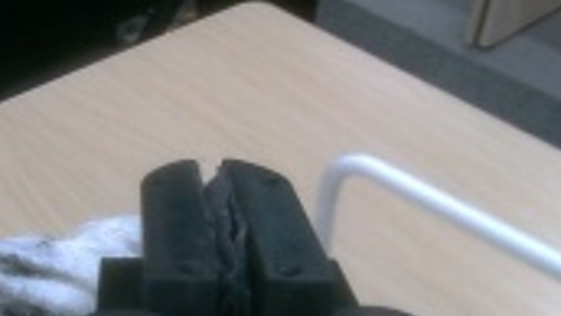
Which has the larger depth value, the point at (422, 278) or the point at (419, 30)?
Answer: The point at (419, 30)
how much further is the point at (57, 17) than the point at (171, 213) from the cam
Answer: 51.4 in
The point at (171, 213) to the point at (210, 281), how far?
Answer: 0.6 in
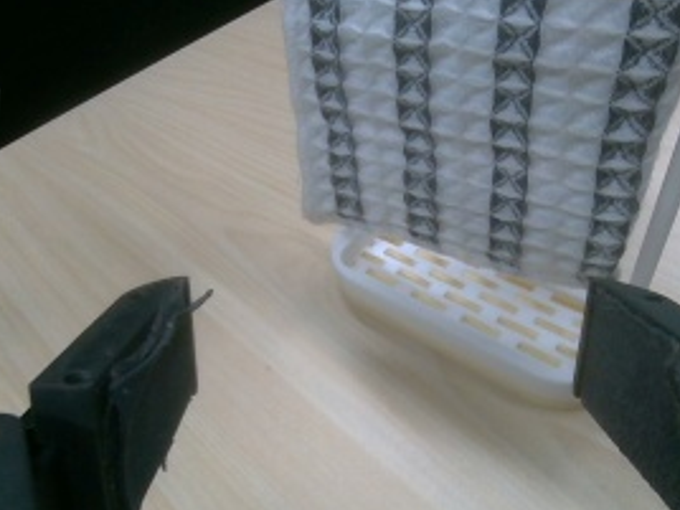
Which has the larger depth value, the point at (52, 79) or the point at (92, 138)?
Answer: The point at (52, 79)
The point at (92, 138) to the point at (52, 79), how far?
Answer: 29.3 in
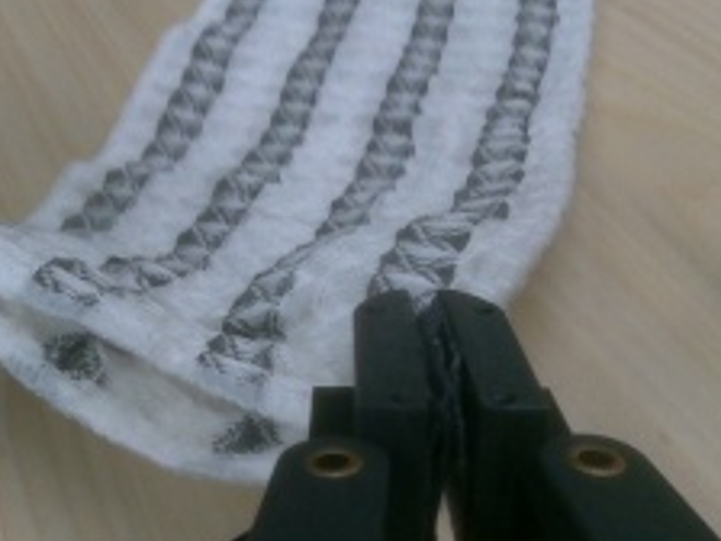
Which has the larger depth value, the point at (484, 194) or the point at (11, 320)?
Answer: The point at (484, 194)
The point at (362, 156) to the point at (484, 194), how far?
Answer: 1.5 in
